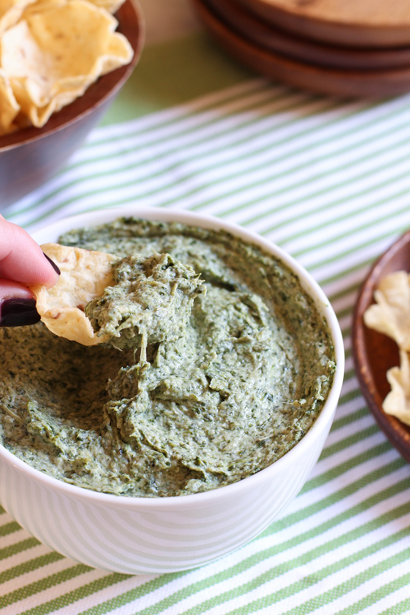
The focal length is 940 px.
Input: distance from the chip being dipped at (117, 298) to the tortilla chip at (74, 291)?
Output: I get 1.9 cm.
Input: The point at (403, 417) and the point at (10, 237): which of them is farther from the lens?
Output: It's the point at (403, 417).
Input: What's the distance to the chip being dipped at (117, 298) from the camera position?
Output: It's roughly 31.4 cm from the lens.
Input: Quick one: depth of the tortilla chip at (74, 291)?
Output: I'd say 32.5 cm.
